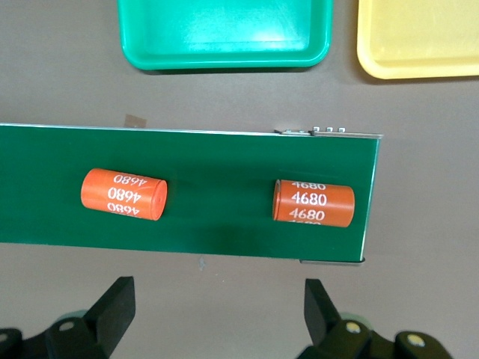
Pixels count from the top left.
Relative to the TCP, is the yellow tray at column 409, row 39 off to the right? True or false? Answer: True.
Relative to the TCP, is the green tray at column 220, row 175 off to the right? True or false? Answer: False.
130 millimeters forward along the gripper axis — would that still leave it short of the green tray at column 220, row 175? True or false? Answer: True.
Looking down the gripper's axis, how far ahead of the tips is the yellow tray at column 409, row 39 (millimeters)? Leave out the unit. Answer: 215
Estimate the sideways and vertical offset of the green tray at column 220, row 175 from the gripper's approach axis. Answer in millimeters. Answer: 12 left and 46 up
